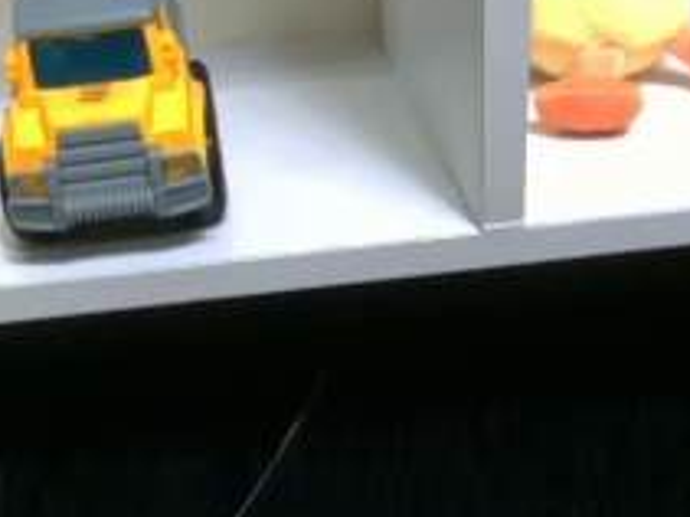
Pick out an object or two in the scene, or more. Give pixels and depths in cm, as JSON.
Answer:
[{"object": "yellow truck", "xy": [109, 89], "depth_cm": 28.9}]

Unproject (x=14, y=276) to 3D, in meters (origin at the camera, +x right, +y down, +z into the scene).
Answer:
(-0.093, 0.005, 0.294)

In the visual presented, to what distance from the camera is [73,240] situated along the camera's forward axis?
308 millimetres

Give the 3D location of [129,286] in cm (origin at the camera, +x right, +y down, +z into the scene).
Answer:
(-6.1, 0.8, 29.5)

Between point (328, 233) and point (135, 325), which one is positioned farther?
point (135, 325)

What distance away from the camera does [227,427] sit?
380 millimetres

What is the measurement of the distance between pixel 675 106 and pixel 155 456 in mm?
212

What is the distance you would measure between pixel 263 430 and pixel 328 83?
5.31 inches

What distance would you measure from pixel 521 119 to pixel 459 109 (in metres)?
0.030

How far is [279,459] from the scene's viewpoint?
36.3 centimetres

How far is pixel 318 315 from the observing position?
0.443 meters

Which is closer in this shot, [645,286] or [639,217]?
[639,217]

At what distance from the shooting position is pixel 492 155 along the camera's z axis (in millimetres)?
293

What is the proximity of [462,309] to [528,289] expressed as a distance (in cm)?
3.1

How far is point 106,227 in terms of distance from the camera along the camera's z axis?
30.8cm

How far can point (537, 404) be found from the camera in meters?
0.381

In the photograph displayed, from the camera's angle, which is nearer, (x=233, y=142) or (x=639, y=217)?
(x=639, y=217)

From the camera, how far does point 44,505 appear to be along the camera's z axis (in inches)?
13.68
